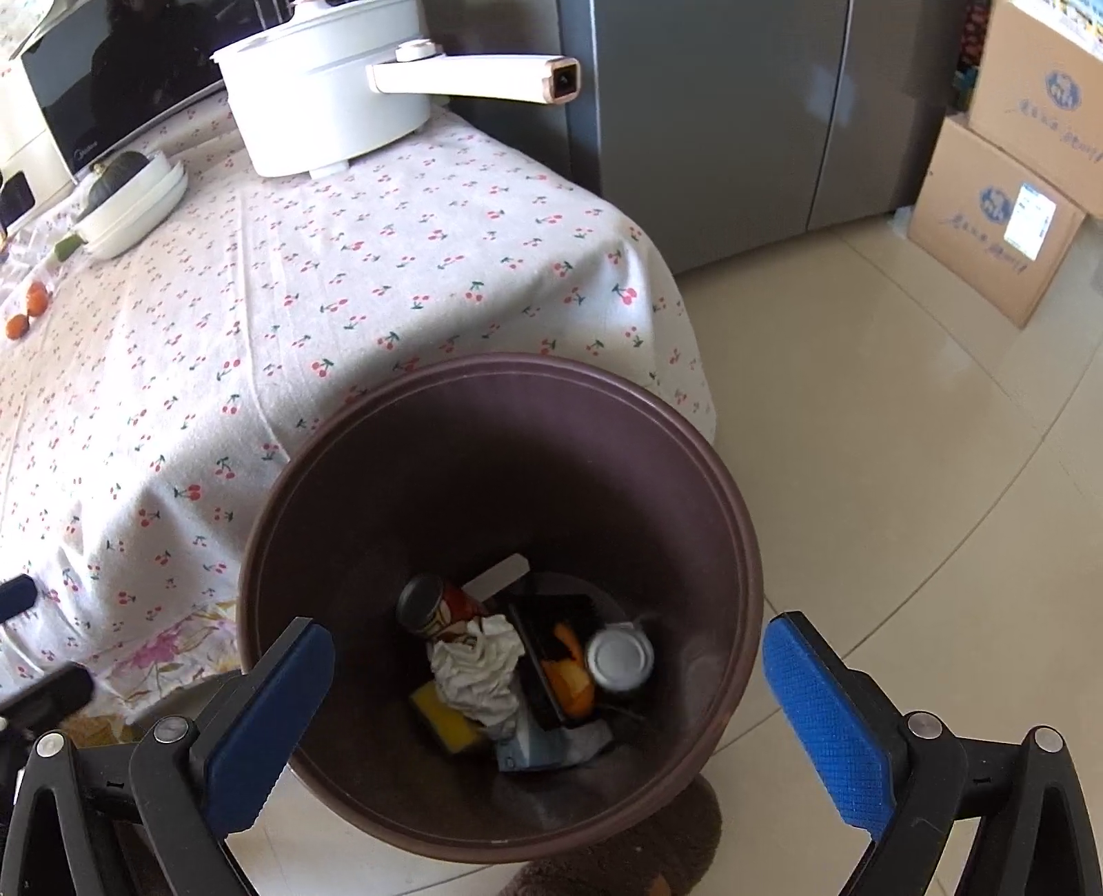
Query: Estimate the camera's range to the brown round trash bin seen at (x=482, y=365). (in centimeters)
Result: Approximately 28.0 centimeters
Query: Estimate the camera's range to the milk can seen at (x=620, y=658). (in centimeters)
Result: Approximately 36.8 centimeters
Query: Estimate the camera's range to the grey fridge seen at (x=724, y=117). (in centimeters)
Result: Approximately 47.3 centimeters
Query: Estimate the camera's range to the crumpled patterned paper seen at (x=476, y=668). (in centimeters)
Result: Approximately 34.7 centimeters
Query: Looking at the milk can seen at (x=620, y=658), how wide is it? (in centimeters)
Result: Approximately 5.5 centimeters
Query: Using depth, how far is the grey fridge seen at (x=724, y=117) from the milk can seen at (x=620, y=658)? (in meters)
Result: Approximately 0.619 meters
